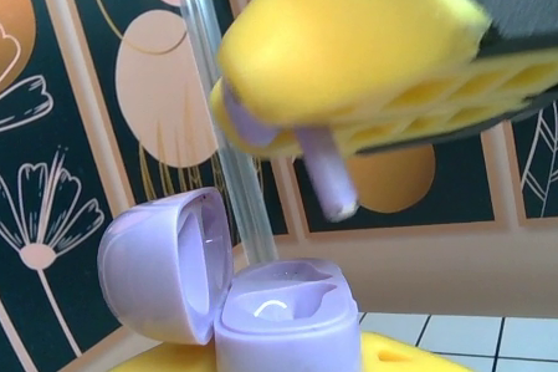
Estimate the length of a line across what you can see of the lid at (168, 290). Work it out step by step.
Real size: about 2.0 cm
Opposite edges: (156, 200), (176, 342)
Size in the image = sqrt((176 - 156)^2 + (342 - 200)^2) = 143 px
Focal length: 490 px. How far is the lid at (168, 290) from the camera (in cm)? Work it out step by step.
Distance from the camera = focal length * real size / size in the image = 490 * 2.0 / 143 = 6.9 cm
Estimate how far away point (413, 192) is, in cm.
75.8
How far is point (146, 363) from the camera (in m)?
0.073
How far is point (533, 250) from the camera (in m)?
0.692
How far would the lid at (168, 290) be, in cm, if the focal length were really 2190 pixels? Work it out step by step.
Distance from the camera = focal length * real size / size in the image = 2190 * 2.0 / 143 = 30.6 cm
